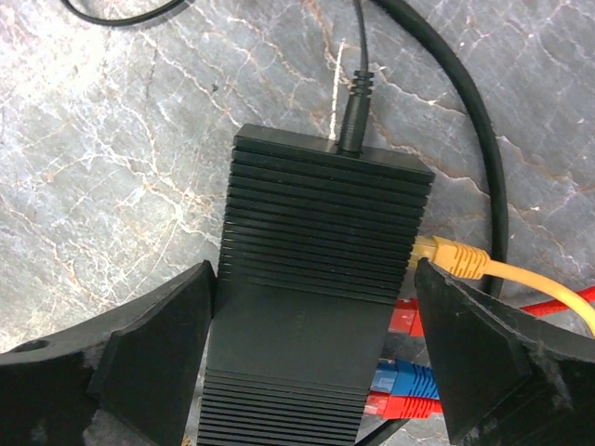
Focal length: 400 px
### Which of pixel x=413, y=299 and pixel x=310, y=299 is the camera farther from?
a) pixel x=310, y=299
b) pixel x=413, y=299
b)

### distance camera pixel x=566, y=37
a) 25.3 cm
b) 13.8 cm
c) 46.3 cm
b)

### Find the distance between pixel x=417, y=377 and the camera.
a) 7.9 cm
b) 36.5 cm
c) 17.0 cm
c)

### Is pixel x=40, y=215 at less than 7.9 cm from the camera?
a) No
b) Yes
a)

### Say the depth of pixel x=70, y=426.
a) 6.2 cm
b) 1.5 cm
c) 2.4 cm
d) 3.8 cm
a)

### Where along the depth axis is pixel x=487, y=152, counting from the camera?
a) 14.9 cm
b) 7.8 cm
a)

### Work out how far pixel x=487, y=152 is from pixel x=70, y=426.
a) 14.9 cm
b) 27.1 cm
a)

